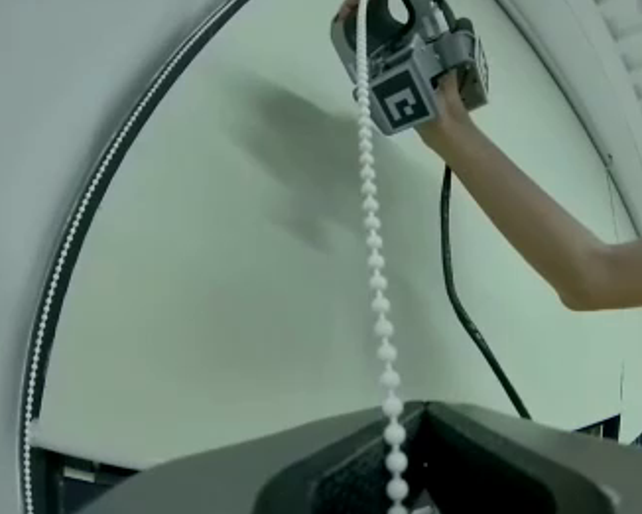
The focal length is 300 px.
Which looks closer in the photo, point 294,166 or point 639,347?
point 294,166

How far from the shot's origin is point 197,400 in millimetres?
235

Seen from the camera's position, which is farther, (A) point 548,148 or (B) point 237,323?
(A) point 548,148

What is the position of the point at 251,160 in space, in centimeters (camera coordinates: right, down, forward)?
(-6.9, -9.1, 29.2)

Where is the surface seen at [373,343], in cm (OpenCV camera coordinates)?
(5.2, 9.3, 30.9)

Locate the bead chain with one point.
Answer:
(377, 253)

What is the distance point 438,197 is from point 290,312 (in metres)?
0.26

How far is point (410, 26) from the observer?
240 mm

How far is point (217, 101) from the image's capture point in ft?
0.94

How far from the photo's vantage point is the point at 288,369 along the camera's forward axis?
27.0cm

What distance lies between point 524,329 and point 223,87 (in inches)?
22.71

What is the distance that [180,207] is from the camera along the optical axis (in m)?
0.26

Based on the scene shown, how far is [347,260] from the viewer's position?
317mm

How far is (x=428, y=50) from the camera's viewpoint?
224 millimetres

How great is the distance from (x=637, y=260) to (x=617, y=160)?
1663 millimetres

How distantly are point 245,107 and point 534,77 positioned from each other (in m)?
1.05

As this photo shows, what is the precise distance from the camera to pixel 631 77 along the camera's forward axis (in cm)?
84.8
